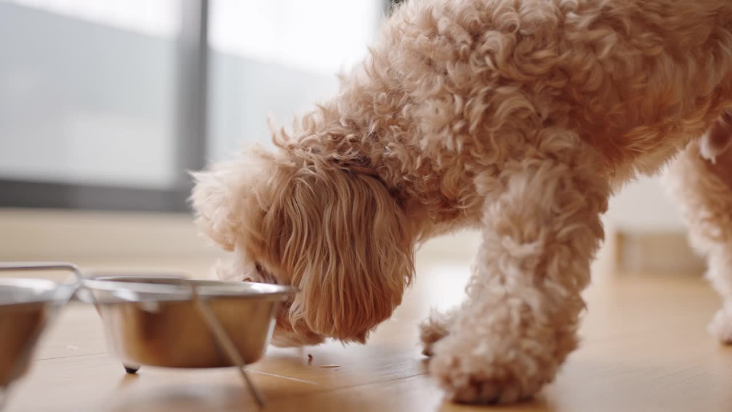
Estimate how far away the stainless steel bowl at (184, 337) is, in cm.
68.2
